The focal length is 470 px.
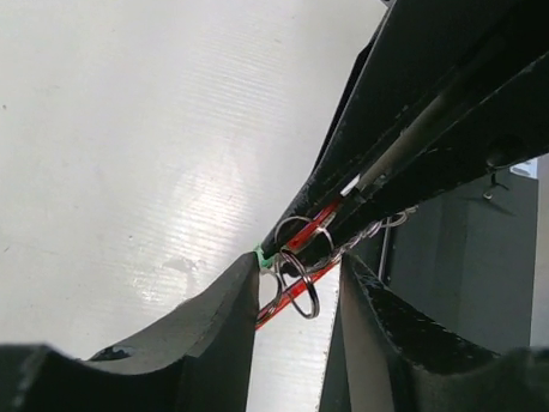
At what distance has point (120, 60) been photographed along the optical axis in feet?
1.163

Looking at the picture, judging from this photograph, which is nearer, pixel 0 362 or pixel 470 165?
pixel 0 362

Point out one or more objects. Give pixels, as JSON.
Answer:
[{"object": "thin metal ring", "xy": [303, 290]}]

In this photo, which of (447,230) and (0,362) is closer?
(0,362)

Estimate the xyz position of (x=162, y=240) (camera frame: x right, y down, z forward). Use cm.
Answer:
(-7.7, 2.4, 33.0)

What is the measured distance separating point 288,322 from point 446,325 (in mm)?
124

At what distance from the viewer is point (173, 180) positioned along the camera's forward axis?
0.341 meters

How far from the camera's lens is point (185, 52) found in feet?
1.204

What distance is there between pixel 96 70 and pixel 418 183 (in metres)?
0.300

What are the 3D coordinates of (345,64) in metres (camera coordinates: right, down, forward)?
(0.061, -0.120, 0.395)

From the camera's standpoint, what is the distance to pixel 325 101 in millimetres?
382

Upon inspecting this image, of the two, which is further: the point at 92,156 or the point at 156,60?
the point at 156,60

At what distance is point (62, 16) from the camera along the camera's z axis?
0.354 meters

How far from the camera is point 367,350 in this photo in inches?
2.93

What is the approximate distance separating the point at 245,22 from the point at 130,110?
120 mm

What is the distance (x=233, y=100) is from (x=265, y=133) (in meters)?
0.036

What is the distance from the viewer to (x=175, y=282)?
32.5cm

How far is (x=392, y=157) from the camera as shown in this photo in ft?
0.391
